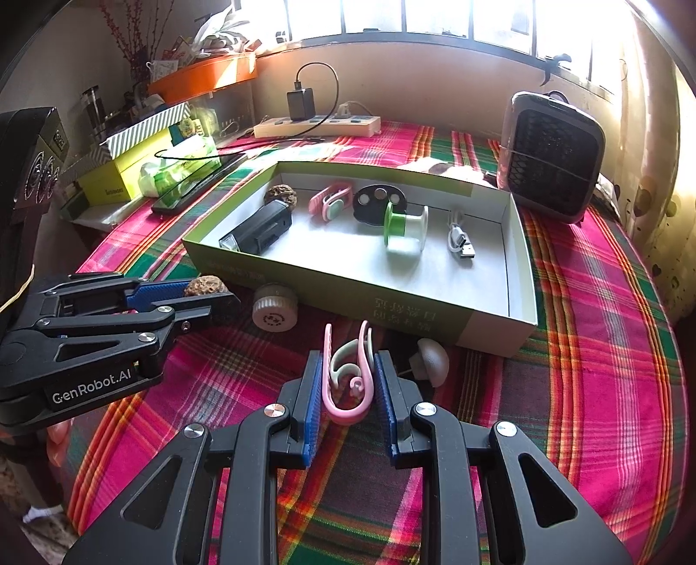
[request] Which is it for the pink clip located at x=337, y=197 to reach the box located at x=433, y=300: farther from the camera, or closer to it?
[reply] closer
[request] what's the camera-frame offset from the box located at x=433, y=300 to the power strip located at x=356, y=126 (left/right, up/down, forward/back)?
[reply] left 0.02 metres, up 0.29 metres, forward 0.27 metres
